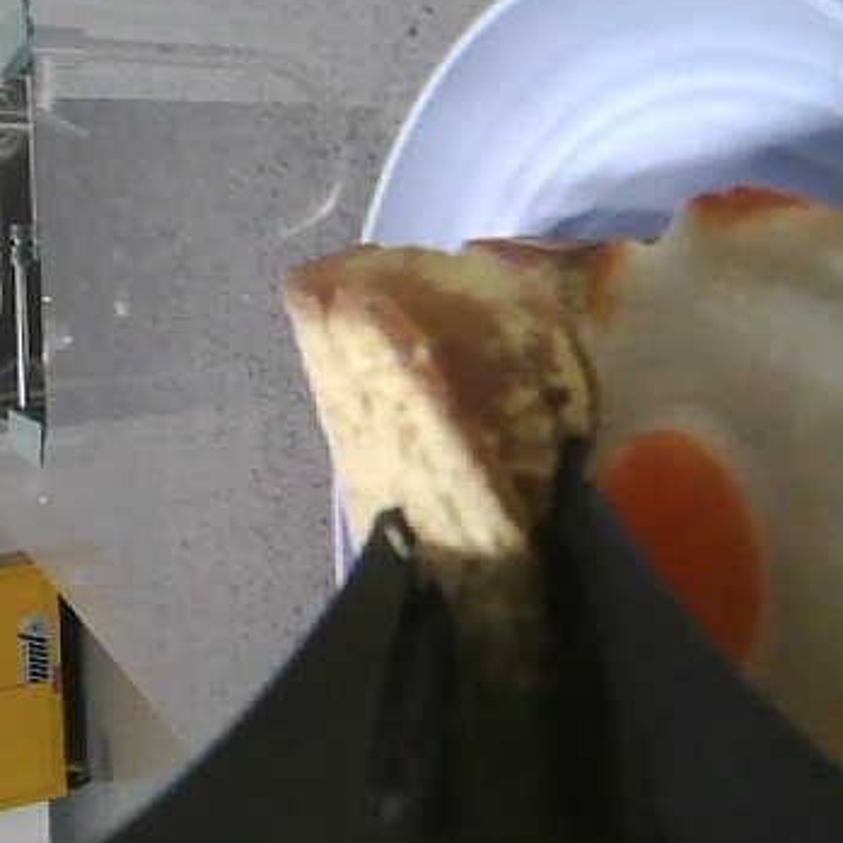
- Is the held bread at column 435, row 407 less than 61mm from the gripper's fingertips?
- Yes
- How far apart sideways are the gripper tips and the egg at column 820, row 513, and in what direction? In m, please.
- Right 0.031m
